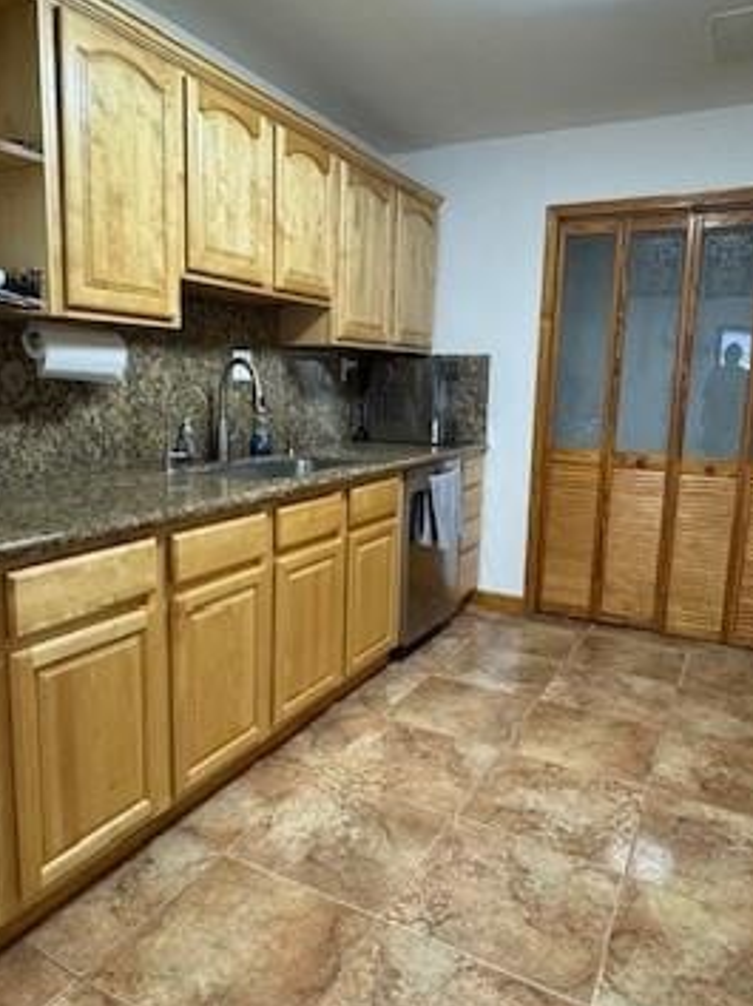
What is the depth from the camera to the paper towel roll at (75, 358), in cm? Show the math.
Edge pixels: (23, 349), (130, 358)
Real size parallel to the image plane: about 28.6 cm
Apparent size = sqrt((130 - 23)^2 + (358 - 349)^2) = 107 px
Focal length: about 730 px
Depth = focal length * real size / apparent size = 730 * 28.6 / 107 = 195.1 cm
